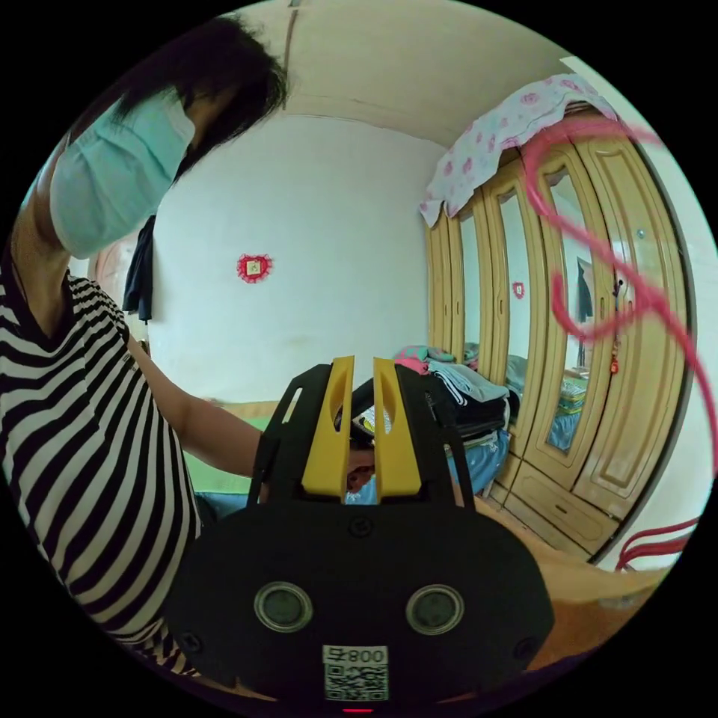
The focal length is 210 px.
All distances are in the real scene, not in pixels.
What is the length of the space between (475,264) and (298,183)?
1966 millimetres

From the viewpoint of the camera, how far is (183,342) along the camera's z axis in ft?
5.630

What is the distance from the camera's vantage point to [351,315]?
2102mm

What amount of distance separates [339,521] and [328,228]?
234.7 cm

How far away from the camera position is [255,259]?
1772 millimetres

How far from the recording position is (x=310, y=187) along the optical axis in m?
1.696

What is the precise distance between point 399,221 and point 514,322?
63.54 inches

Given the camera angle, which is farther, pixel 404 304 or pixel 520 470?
pixel 404 304

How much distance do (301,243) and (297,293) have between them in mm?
520

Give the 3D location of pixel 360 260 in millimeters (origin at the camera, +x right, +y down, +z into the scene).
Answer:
(-5, -1100, 2004)

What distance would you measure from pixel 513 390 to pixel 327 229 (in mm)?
2267

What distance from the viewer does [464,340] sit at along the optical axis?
6.045 feet

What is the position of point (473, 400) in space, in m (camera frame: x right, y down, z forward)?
(0.725, 0.213, 1.228)

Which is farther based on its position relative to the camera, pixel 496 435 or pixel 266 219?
pixel 266 219

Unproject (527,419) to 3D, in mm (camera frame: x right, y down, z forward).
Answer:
(1219, 385, 1220)

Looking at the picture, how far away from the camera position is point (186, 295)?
1640mm

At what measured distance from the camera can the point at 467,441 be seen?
47.03 inches

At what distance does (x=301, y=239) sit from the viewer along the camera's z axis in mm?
1830

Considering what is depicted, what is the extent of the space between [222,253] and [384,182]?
6.298 ft

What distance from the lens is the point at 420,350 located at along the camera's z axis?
1823mm
